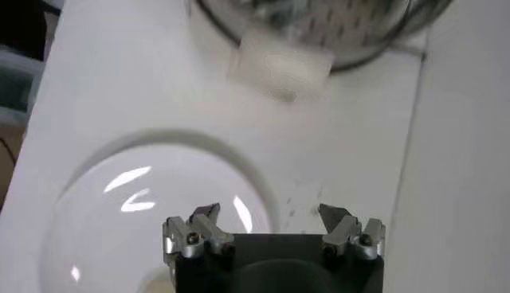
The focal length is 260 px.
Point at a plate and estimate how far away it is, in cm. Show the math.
Pixel: (149, 184)
Opposite edges: (109, 158), (166, 274)
Size in pixels = √((166 - 109)² + (274 - 158)²) = 129 px
Physical size ≈ 19.4 cm
Depth = focal length × physical size / size in pixels = 260 × 19.4 / 129 = 39.1 cm
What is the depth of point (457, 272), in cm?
34.3
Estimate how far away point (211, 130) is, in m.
0.42
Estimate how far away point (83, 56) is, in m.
0.39
